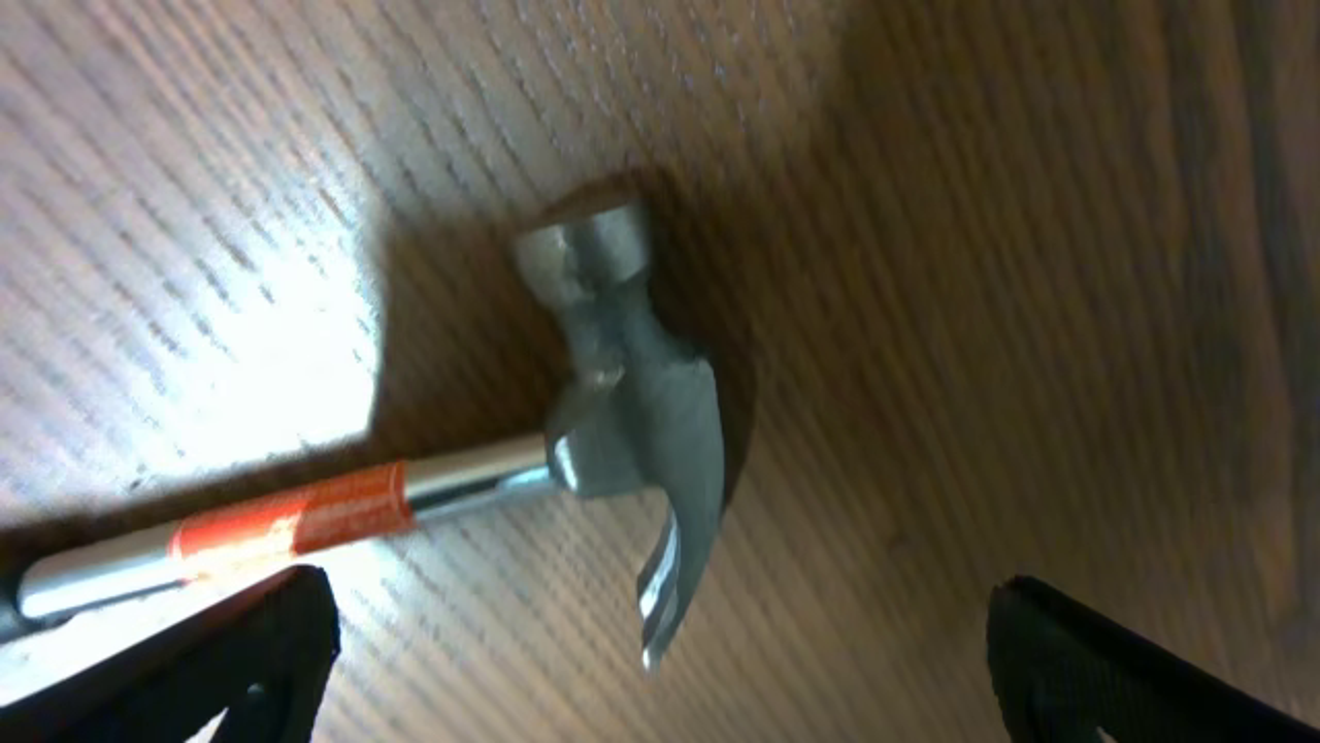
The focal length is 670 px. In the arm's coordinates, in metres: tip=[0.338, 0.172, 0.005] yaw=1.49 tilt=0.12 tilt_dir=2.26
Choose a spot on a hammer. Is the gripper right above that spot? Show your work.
Hammer: at (630, 440)
Spot straight below the gripper: (655, 575)
Offset right in the image: about -0.004 m
Offset up in the image: about 0.027 m
Image right, in the arm's axes = (cos(yaw), sin(yaw)) = (cos(1.49), sin(1.49)) = (0.081, 0.997)
Image up, in the arm's axes = (-sin(yaw), cos(yaw)) = (-0.997, 0.081)
Move = offset right * image right + offset up * image up = -0.004 * (0.081, 0.997) + 0.027 * (-0.997, 0.081) = (-0.027, -0.002) m
New position = tip + move = (0.338, 0.172) + (-0.027, -0.002) = (0.311, 0.170) m
Length of the move = sqrt((-0.027)^2 + (-0.002)^2) = 0.027 m
Lined up (within 0.02 m)? 0.027 >= 0.02, so no
